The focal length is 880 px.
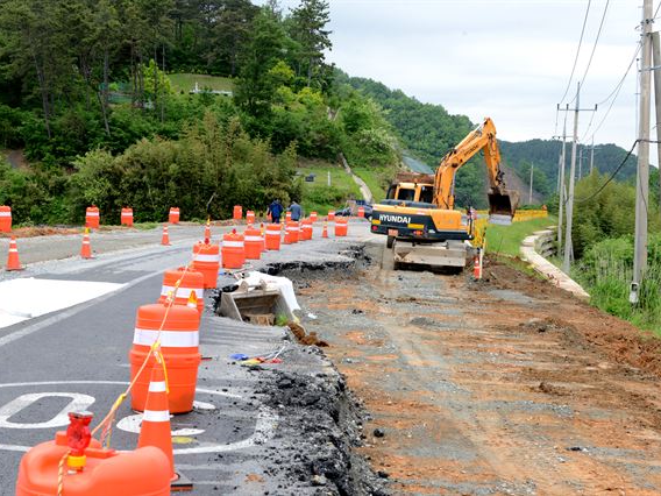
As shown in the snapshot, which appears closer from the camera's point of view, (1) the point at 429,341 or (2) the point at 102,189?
(1) the point at 429,341

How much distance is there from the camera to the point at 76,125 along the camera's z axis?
72.3m

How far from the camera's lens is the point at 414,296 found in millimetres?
23678

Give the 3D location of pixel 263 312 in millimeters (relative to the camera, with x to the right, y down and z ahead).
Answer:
(-1264, 1220, 16669)

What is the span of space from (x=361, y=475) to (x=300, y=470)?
1.61 metres

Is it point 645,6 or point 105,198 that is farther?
point 105,198

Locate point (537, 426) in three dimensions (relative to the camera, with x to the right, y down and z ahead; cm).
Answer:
(254, 219, 1085)

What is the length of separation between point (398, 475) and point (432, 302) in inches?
563

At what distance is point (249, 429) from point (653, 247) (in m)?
36.9

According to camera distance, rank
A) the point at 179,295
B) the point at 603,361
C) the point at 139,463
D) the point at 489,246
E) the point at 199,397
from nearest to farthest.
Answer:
the point at 139,463
the point at 199,397
the point at 179,295
the point at 603,361
the point at 489,246

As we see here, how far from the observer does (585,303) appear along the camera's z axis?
26317 millimetres

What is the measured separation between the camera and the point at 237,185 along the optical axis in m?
55.3

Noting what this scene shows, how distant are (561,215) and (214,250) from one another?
1934 inches

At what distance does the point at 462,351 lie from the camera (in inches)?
630

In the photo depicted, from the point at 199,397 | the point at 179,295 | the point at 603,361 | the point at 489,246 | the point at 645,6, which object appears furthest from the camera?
the point at 489,246

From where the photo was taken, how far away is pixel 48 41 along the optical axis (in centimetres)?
7163

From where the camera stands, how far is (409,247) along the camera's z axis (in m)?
28.5

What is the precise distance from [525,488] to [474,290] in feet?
57.4

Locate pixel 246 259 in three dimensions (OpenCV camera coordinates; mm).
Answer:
(-2293, 300, 23978)

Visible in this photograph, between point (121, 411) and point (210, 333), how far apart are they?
4.89m

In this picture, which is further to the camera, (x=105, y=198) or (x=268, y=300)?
(x=105, y=198)

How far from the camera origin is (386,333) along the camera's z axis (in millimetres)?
17472

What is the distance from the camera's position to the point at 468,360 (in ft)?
49.6
